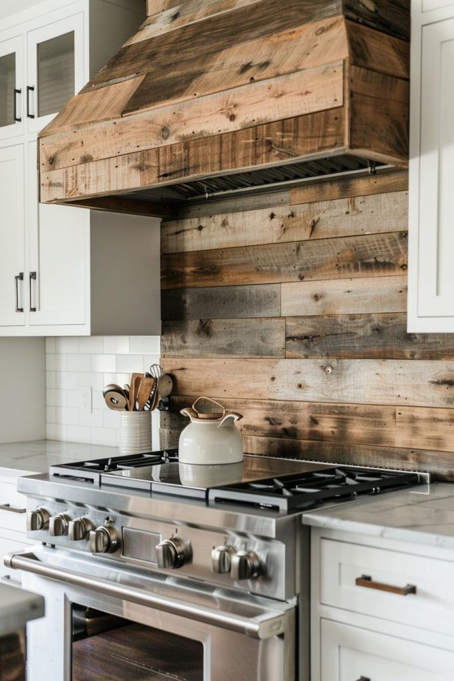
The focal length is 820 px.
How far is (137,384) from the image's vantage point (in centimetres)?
317

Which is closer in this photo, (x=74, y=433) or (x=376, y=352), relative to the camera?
(x=376, y=352)

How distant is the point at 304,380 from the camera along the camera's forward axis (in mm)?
2805

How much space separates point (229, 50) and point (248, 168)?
14.6 inches

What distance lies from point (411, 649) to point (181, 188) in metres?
1.75

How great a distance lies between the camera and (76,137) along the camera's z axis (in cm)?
271

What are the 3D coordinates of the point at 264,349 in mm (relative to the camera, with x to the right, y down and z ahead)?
(135, 32, 2924)

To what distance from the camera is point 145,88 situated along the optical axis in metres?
2.51

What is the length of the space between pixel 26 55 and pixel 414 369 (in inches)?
79.1

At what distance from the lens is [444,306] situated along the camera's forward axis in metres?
2.11

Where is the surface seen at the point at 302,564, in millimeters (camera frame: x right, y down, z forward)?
(181, 540, 1982)

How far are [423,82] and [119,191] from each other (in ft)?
3.22

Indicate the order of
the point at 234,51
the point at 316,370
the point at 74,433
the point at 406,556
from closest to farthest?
the point at 406,556, the point at 234,51, the point at 316,370, the point at 74,433

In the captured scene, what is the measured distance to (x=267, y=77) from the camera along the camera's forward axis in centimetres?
216

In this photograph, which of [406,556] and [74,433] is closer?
[406,556]

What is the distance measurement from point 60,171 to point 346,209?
3.16ft

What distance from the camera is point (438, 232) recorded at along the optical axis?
83.8 inches

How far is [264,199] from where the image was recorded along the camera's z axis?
9.55ft

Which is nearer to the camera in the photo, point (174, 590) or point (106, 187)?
point (174, 590)

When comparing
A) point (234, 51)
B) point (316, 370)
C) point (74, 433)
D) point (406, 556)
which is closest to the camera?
point (406, 556)

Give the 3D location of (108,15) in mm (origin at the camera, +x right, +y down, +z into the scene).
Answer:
(-447, -1221, 3096)

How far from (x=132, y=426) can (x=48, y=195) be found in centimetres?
92

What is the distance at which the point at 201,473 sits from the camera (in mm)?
2426
